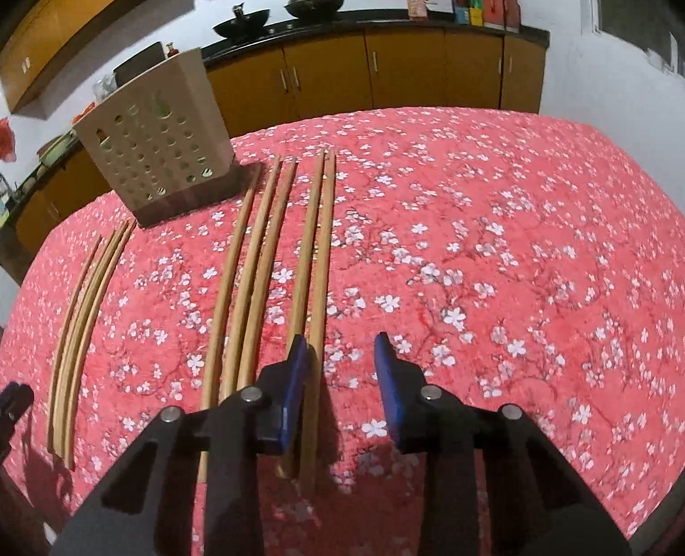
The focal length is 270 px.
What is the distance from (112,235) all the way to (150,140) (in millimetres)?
150

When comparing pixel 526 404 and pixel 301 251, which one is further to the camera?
pixel 301 251

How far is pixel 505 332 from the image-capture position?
123 mm

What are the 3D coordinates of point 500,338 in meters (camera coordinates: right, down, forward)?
(0.081, 0.031, 0.121)

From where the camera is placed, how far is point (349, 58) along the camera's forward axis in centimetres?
96.7

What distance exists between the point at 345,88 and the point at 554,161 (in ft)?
3.928

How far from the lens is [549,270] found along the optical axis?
0.139 meters

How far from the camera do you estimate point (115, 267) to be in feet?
0.669

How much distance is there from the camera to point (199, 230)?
209 millimetres

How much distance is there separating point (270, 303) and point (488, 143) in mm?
279

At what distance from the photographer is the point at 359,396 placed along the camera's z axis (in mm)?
117

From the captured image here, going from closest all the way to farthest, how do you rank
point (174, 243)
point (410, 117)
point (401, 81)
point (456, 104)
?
point (174, 243) → point (410, 117) → point (401, 81) → point (456, 104)

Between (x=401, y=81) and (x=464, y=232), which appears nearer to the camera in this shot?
(x=464, y=232)

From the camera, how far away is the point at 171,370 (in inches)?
5.30

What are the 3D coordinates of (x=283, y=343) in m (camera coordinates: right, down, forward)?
(-0.031, 0.035, 0.139)

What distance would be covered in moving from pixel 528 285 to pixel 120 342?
28.0 centimetres

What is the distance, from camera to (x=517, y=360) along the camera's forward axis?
0.371ft

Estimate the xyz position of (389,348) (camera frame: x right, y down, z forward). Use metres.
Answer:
(0.019, 0.028, 0.107)

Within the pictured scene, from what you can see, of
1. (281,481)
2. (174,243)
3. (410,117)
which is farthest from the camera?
(410,117)

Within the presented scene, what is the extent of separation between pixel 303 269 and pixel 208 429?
0.112 m

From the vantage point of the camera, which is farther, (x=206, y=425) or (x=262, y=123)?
(x=262, y=123)

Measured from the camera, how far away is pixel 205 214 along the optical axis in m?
0.224

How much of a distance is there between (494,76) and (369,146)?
60.04 inches
